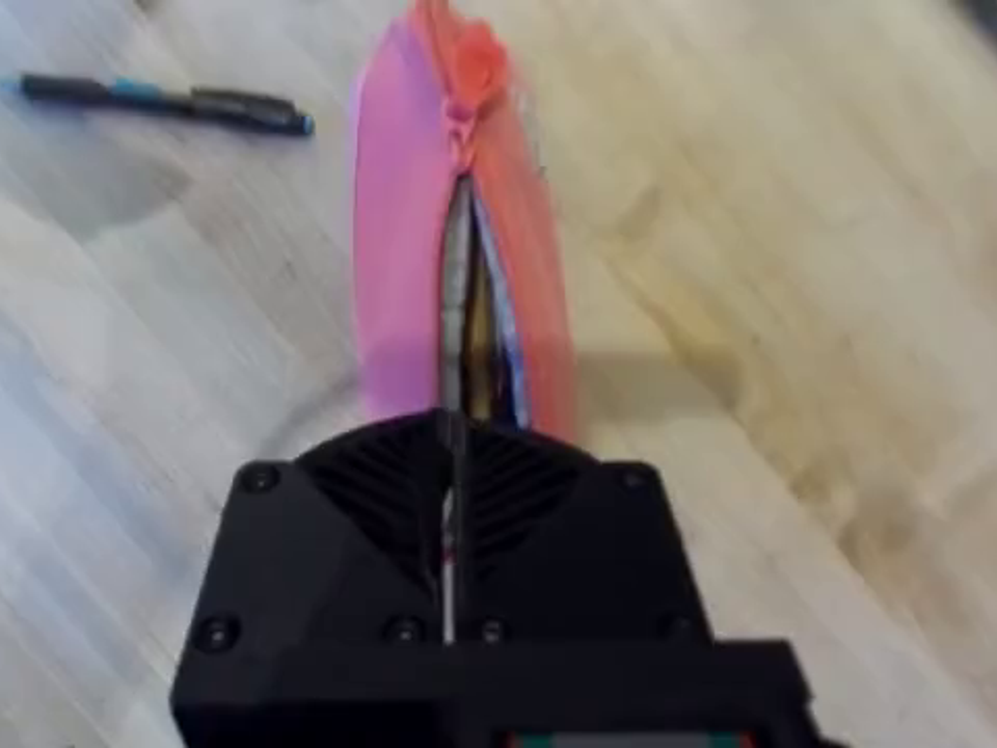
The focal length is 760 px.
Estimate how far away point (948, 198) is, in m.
0.360
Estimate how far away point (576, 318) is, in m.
0.356
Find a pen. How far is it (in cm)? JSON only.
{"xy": [254, 113], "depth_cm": 34.3}
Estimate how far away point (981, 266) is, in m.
0.361
